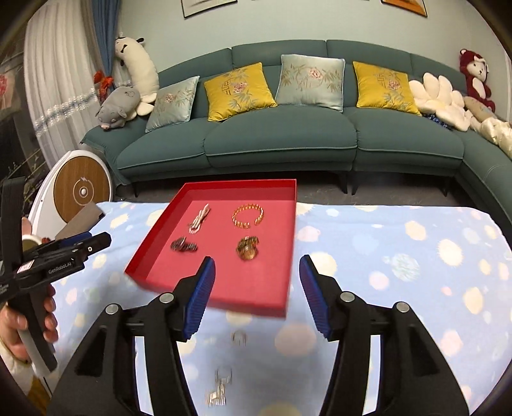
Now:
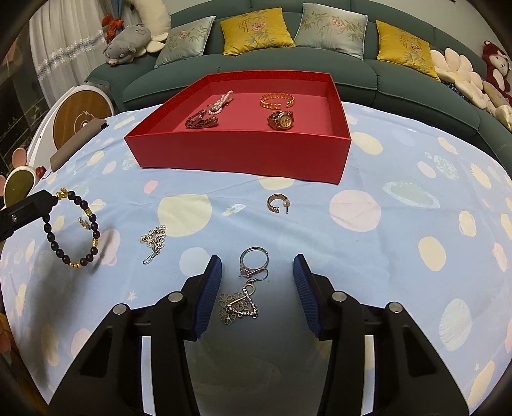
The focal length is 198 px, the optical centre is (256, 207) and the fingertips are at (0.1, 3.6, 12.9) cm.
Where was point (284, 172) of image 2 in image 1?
[245, 309]
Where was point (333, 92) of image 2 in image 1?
[295, 204]
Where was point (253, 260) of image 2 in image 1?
[223, 373]
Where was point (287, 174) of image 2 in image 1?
[247, 311]
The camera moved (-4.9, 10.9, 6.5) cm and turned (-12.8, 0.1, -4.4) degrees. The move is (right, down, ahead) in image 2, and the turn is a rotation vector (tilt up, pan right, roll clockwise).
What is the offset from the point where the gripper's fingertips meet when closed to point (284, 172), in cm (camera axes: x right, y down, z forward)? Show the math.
Match in image 1: (245, 309)
Lens distortion: too large to triangulate
Depth ≈ 17.5 cm
Right of the camera = (x − centre x) × depth / focal length = (284 − 256) × 17.5 / 198 = 2.5 cm
Down from the camera = (y − centre y) × depth / focal length = (172 − 207) × 17.5 / 198 = -3.1 cm
From the fingertips = (right, down, depth) − fingertips = (2.5, -3.1, 17.5) − (0.1, 3.6, 12.9) = (2.4, -6.7, 4.6) cm
Between the fingers? no
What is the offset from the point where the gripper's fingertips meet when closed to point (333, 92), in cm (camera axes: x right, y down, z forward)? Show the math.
Match in image 1: (295, 204)
Lens distortion: too large to triangulate
Depth ≈ 22.3 cm
Right of the camera ≈ 10.7 cm
Down from the camera ≈ -15.9 cm
From the fingertips = (right, down, depth) − fingertips = (10.7, -15.9, 22.3) − (0.1, 3.6, 12.9) = (10.6, -19.5, 9.4) cm
Between the fingers? no
